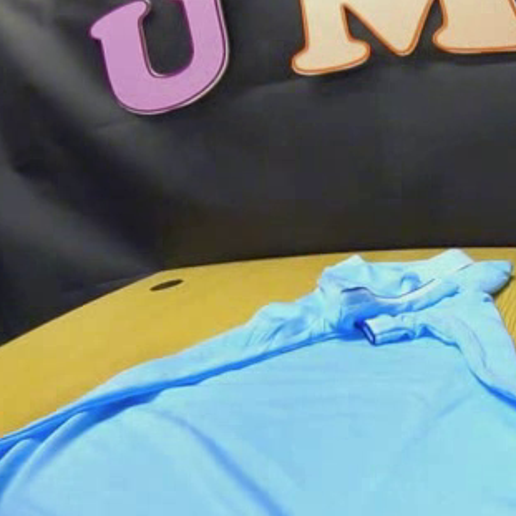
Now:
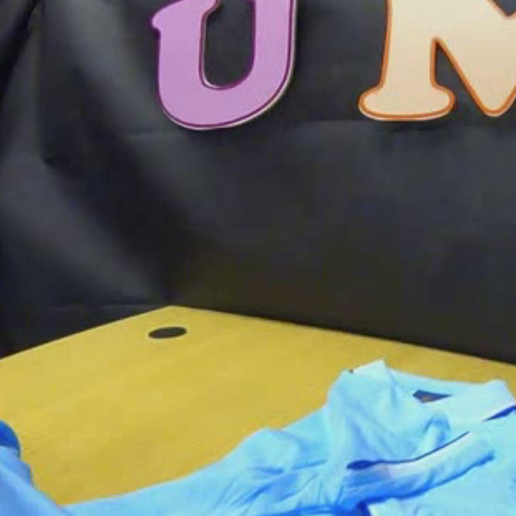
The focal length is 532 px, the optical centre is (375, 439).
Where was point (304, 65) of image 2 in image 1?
[237, 45]
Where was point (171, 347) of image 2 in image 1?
[172, 293]
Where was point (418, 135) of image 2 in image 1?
[346, 81]
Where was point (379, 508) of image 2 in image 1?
[373, 321]
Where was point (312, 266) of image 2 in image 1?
[281, 205]
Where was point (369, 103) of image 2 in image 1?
[300, 63]
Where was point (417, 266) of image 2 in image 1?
[369, 186]
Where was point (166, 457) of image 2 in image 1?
[197, 340]
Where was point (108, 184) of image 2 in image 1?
[84, 176]
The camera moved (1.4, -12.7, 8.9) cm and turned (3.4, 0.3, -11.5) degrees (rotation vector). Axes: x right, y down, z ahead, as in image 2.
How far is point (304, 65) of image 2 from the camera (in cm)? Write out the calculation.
In image 1: (237, 45)
Lens distortion: too large to triangulate
Estimated depth ≈ 52.5 cm
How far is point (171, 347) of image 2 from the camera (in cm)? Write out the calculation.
In image 1: (172, 293)
Lens distortion: too large to triangulate
Estimated depth ≈ 65.4 cm
